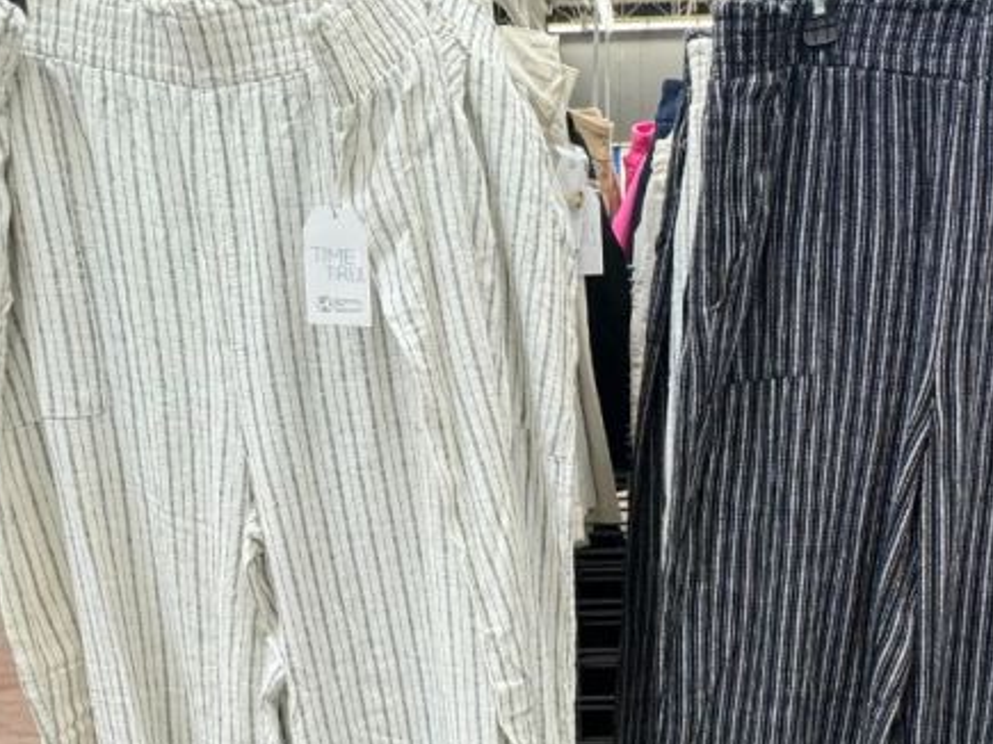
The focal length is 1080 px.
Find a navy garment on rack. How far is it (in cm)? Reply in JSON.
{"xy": [943, 532], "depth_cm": 83.1}
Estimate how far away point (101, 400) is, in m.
0.801
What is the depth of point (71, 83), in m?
0.746
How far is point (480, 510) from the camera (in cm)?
77.3
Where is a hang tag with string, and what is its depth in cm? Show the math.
Position in the image: (338, 268)
Opposite edges: (334, 206), (341, 325)
Size in the image = sqrt((341 - 334)^2 + (325 - 206)^2) = 119 px
True size: about 8.3 cm
Distance from the camera = focal length * true size / size in the image = 1080 * 8.3 / 119 = 75.3 cm
